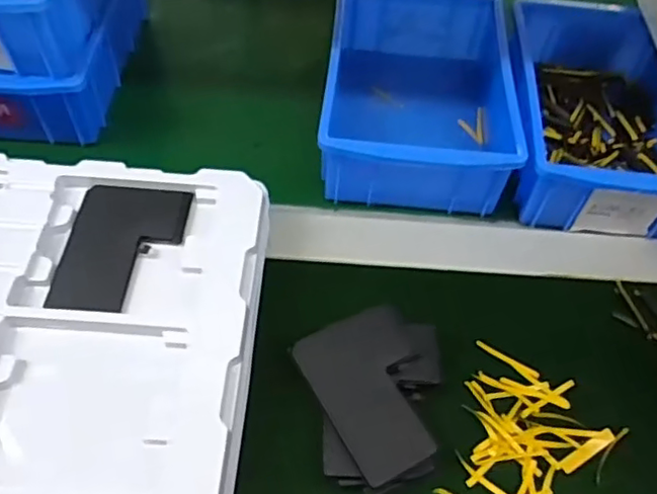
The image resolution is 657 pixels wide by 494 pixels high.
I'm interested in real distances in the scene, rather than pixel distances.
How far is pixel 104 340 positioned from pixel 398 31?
1.182 ft

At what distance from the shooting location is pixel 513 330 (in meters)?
0.376

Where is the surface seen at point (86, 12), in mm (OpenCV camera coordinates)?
(-170, -165, 433)

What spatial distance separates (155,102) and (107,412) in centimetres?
34.4

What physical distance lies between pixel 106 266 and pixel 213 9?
0.329m

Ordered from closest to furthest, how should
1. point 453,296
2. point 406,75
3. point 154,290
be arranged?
point 154,290
point 453,296
point 406,75

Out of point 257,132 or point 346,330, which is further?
point 257,132

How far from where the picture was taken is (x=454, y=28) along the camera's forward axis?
0.524 meters

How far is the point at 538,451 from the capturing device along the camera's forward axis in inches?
13.01

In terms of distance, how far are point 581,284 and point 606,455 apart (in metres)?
0.112

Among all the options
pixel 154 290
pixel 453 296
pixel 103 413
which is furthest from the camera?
pixel 453 296

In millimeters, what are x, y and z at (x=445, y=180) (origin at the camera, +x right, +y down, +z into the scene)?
(79, -45, 415)

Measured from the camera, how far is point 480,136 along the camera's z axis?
19.10 inches

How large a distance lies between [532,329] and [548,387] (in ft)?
0.122

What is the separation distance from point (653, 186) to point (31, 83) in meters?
0.408

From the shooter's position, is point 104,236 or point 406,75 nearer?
point 104,236

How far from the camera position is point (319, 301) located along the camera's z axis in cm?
37.8

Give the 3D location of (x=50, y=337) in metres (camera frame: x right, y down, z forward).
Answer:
(-0.148, 0.048, 0.327)

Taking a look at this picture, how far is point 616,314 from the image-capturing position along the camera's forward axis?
392 millimetres

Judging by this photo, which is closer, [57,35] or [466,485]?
[466,485]

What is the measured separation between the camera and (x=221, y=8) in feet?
1.916

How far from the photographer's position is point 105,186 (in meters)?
0.389

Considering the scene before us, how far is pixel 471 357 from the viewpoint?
36.5 cm
